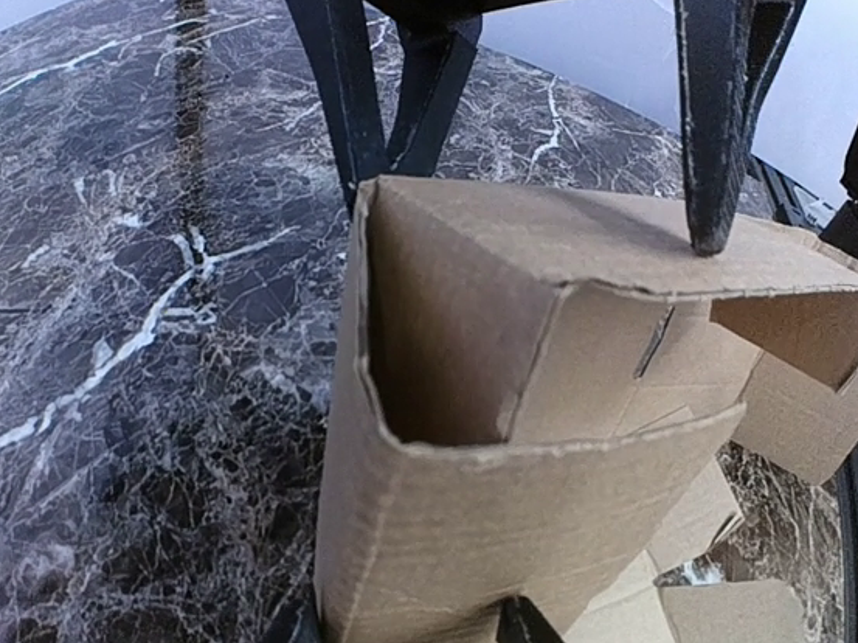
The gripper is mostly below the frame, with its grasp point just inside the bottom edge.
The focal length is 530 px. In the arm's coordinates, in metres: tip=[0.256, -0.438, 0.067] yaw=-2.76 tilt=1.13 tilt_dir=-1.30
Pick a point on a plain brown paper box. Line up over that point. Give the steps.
Plain brown paper box: pixel (469, 486)
Spot straight below the gripper: (415, 623)
Gap right in the image ~ -0.006 m (as if seen from straight overhead; perspective puts the point's pixel right of the landing spot)
Gap up in the image ~ 0.008 m
Image right, in the arm's axes = (cos(yaw), sin(yaw)) = (cos(-2.76), sin(-2.76)) = (-0.928, -0.372)
Image up, in the arm's axes = (-sin(yaw), cos(yaw)) = (0.372, -0.928)
Move = gap right * image right + gap up * image up = -0.006 * (-0.928, -0.372) + 0.008 * (0.372, -0.928) = (0.009, -0.005) m
Goal = tip + move = (0.256, -0.438) + (0.009, -0.005) = (0.265, -0.443) m
Length of the move = sqrt(0.009**2 + (-0.005)**2) = 0.010 m
Lined up already (within 0.02 m)? 0.010 < 0.02, so yes
